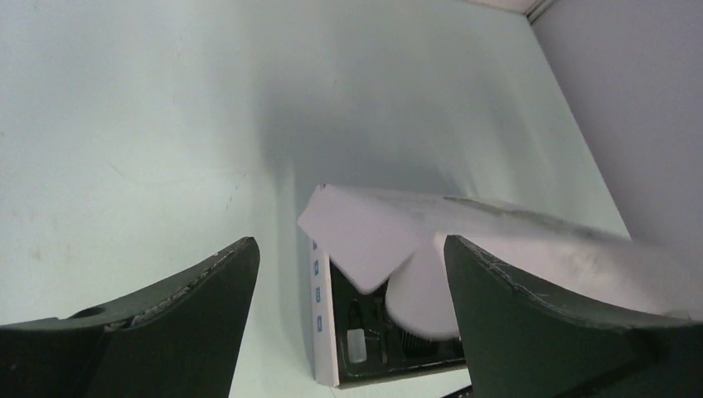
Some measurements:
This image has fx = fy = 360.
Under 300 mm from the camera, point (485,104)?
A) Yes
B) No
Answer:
B
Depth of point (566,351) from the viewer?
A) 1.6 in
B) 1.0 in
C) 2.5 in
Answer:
C
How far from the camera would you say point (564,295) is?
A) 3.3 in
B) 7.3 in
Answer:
A
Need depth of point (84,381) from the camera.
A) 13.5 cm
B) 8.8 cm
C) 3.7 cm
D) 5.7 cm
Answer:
D
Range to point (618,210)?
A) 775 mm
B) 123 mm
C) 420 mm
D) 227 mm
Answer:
A
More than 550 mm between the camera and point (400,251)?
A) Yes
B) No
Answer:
B
